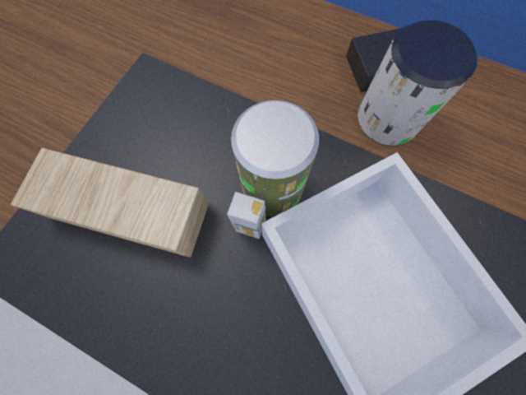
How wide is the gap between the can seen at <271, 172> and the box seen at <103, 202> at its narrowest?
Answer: 1.6 inches
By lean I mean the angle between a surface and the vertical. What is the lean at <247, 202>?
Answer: 90 degrees
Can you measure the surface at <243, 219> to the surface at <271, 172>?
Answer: 2.2 inches
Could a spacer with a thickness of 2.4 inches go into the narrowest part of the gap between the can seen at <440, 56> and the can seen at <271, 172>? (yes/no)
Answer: yes
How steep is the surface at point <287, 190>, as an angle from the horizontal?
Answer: 90 degrees
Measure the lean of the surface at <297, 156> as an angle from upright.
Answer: 90 degrees
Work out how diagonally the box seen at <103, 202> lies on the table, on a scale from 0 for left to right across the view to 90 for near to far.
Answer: 15 degrees
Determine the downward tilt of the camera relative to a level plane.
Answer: 72 degrees
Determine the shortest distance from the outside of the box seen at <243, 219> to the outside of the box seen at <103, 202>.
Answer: 1.5 inches
